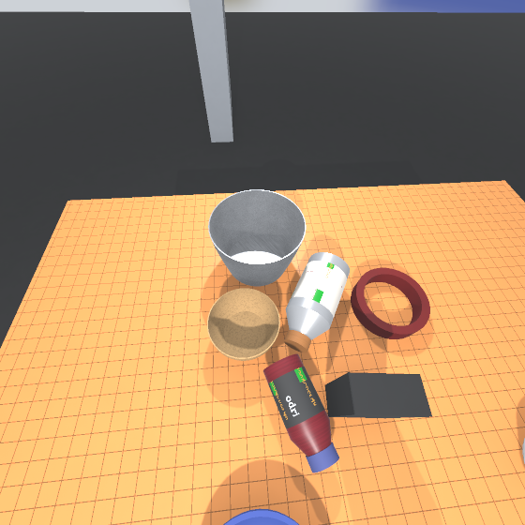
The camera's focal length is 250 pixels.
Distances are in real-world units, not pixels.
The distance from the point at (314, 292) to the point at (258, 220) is 6.1 in.
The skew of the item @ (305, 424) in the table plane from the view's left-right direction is 67°.
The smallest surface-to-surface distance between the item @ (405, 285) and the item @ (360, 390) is 2.4 in.
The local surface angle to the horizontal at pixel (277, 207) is 81°.
